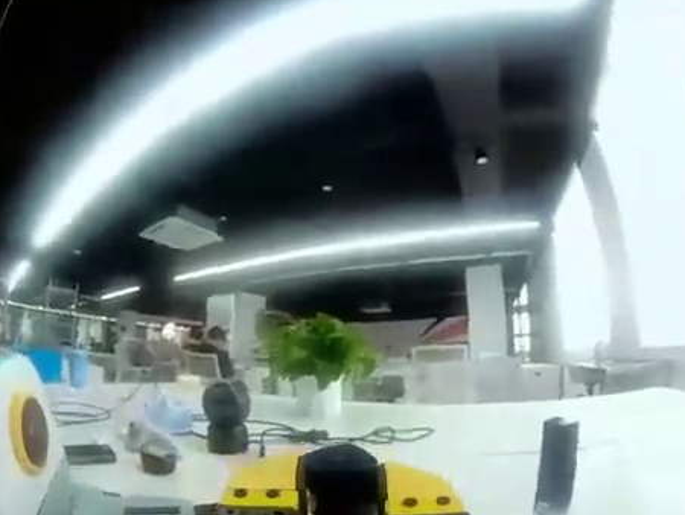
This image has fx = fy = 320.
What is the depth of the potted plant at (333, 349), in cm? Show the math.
Physical span ≈ 23.1 cm
Opposite edges: (293, 380), (357, 331)
Apparent span = sqrt((357 - 293)^2 + (380 - 331)^2) = 81 px
Distance = focal length * physical span / apparent span = 320 * 23.1 / 81 = 91.3 cm
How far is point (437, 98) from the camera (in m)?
1.92
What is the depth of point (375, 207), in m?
3.45
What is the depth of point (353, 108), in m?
2.06
